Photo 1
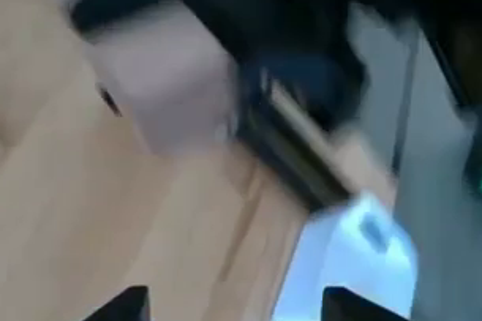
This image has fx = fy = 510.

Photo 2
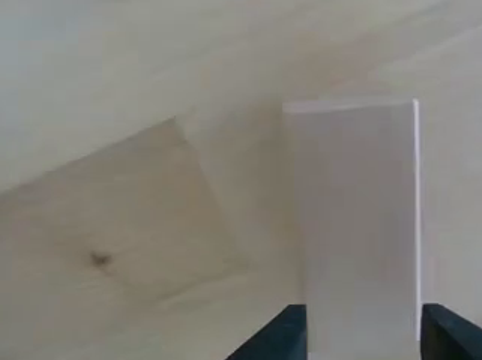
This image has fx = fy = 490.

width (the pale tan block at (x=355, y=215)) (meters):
0.036
